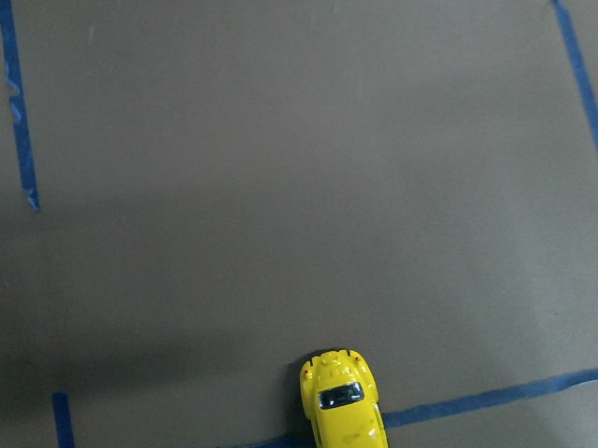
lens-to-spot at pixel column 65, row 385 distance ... 11.1 in
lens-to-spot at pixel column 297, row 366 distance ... 11.2 in
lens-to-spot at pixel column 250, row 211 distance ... 11.6 in
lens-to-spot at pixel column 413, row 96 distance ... 12.0 in
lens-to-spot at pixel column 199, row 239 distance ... 11.6 in
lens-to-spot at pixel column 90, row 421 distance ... 11.0 in
